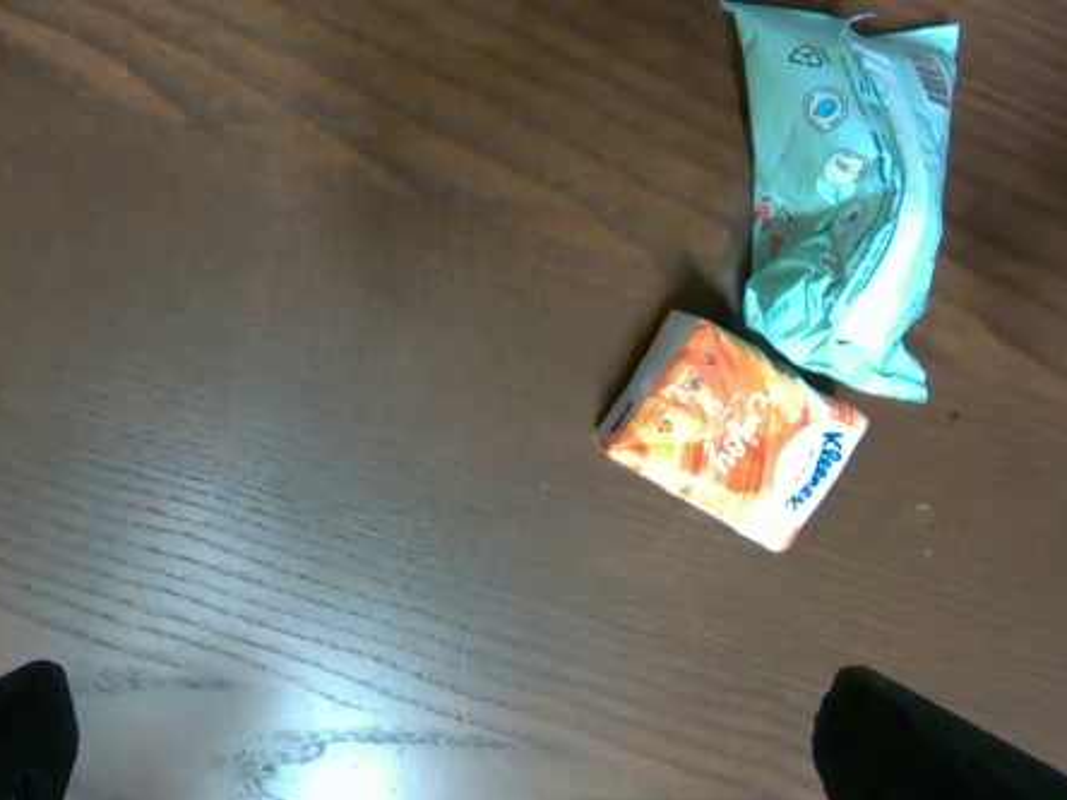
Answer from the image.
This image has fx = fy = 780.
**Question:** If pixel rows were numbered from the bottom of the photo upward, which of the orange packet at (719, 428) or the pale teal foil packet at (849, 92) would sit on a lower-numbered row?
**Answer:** the orange packet

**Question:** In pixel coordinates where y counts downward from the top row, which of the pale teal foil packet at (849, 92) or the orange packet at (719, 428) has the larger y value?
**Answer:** the orange packet

